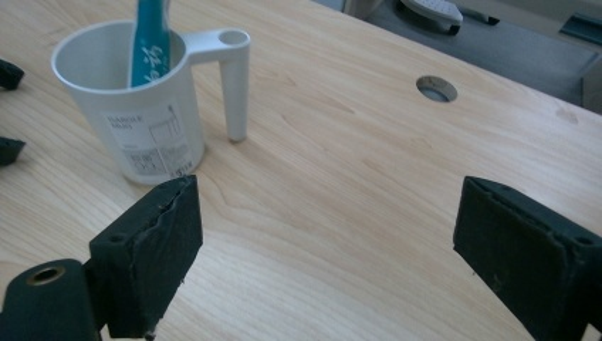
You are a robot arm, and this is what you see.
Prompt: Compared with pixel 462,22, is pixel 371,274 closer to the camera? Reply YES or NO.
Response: YES

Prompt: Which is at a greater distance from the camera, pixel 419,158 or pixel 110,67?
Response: Pixel 419,158

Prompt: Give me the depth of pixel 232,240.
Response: About 0.224 meters

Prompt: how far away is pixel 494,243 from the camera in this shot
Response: About 0.076 meters

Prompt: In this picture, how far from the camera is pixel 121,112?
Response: About 0.176 meters

